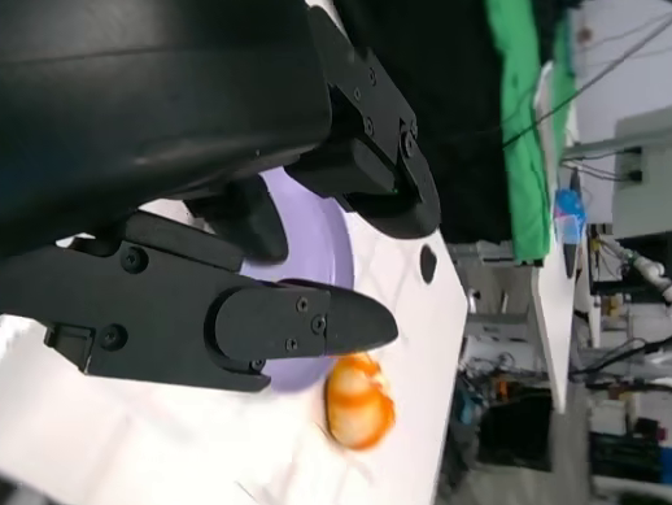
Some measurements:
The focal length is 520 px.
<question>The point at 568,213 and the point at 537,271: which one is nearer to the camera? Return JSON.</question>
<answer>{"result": "point at 537,271"}</answer>
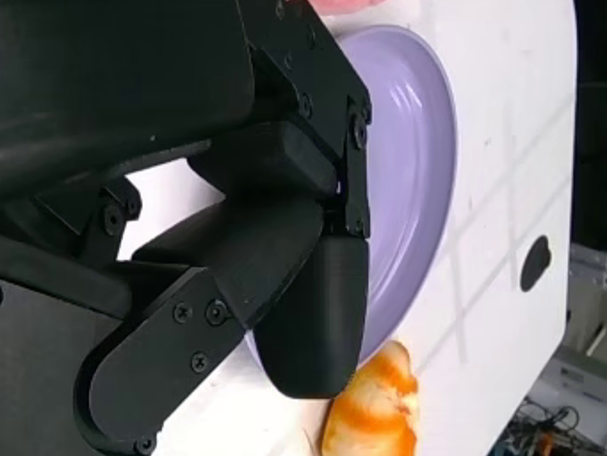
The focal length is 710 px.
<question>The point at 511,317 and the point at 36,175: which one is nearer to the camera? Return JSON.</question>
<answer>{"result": "point at 36,175"}</answer>
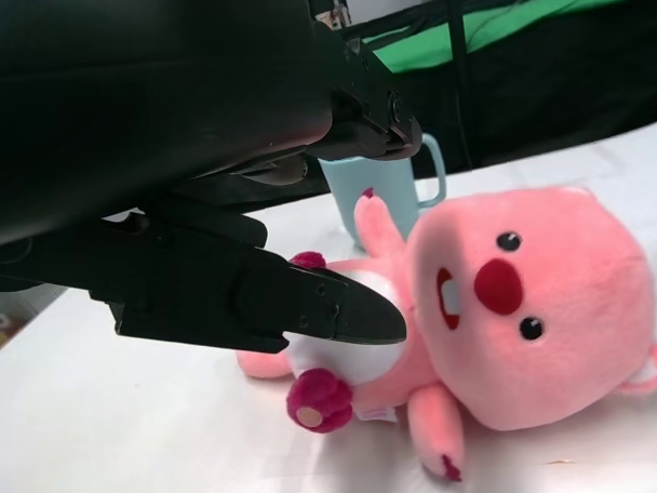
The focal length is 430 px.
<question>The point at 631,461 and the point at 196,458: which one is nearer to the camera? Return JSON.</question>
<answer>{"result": "point at 631,461"}</answer>
